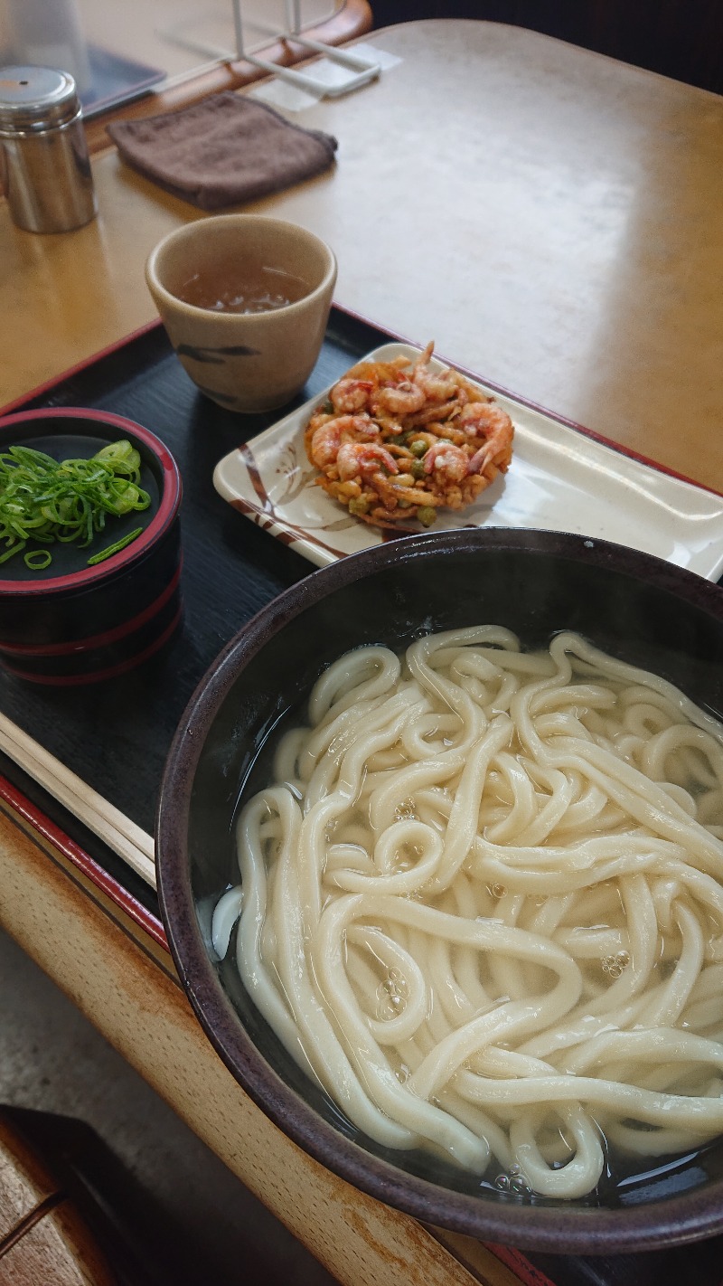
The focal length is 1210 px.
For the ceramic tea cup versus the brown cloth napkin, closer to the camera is the ceramic tea cup.
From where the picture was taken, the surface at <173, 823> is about 36.7 centimetres away.
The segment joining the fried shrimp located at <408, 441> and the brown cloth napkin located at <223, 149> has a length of 31.0 centimetres.
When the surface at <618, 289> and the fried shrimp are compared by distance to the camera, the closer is the fried shrimp.
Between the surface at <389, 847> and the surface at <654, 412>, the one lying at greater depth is the surface at <654, 412>.
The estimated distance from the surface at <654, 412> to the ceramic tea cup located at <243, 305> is 21.5 centimetres.
